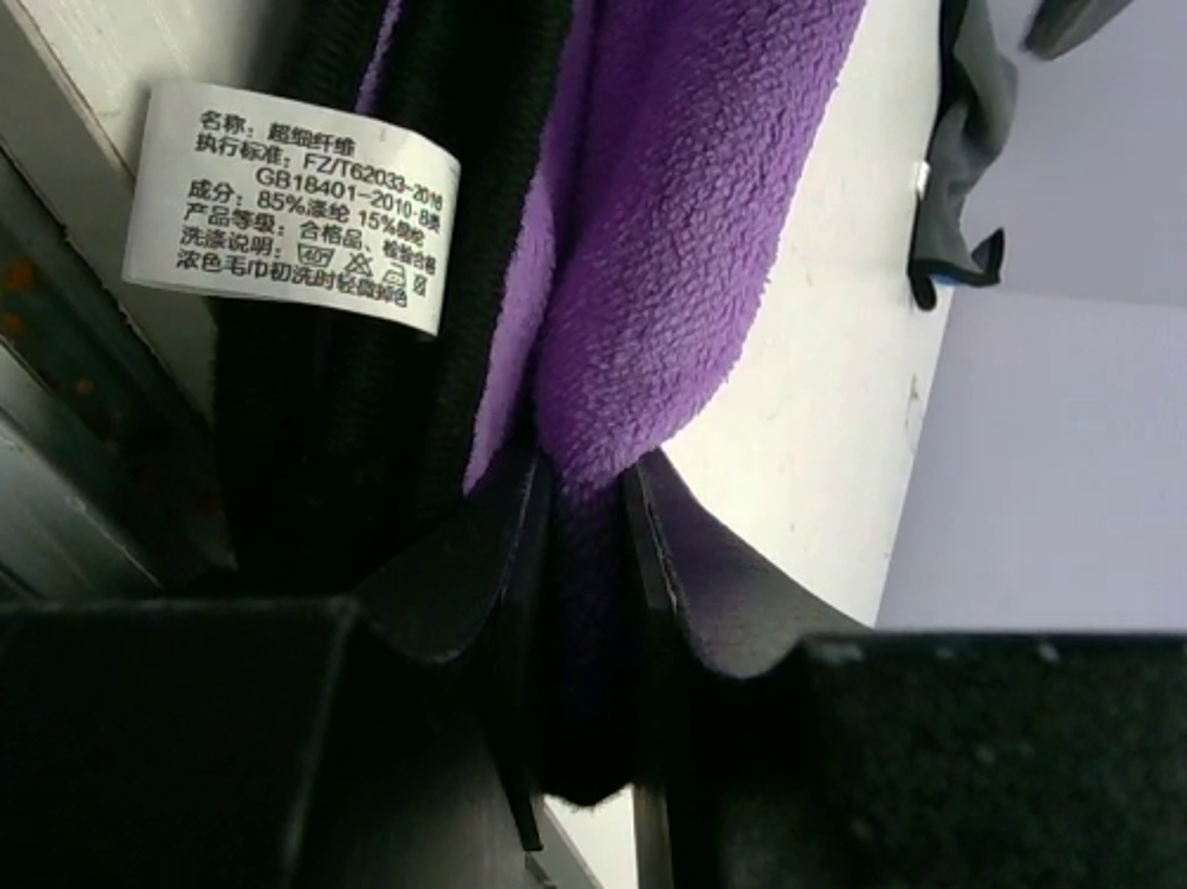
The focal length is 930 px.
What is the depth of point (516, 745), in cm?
7.8
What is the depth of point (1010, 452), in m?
0.794
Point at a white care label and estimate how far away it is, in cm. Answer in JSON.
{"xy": [270, 197], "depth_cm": 9.7}
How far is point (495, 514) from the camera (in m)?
0.105
